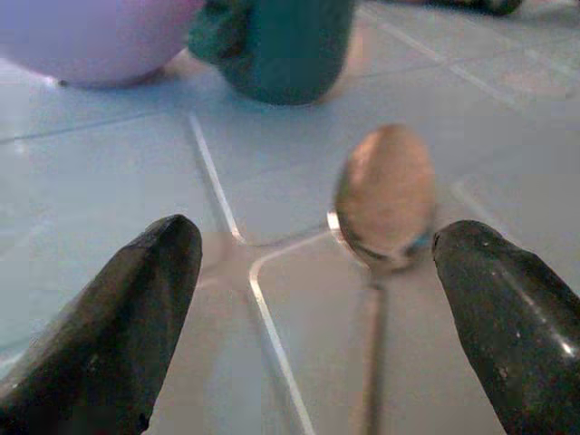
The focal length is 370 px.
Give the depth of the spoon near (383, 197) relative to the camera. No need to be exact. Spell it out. Fifteen centimetres
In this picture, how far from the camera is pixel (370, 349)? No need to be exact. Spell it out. Eleven centimetres
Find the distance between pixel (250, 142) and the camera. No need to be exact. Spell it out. Eighteen centimetres
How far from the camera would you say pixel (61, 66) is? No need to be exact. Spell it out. Eighteen centimetres
